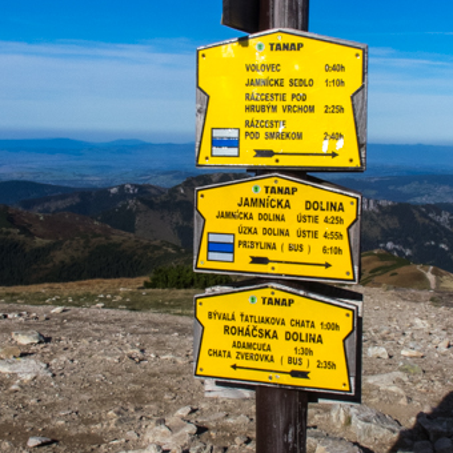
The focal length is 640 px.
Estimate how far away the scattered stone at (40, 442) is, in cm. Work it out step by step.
Opposite edges: (26, 442), (55, 440)
Actual size ≈ 32.4 cm
Size in the image = √((55 − 26)² + (442 − 440)²) = 29 px
Distance = focal length × actual size ÷ size in the image = 640 × 32.4 ÷ 29 = 715.0 cm
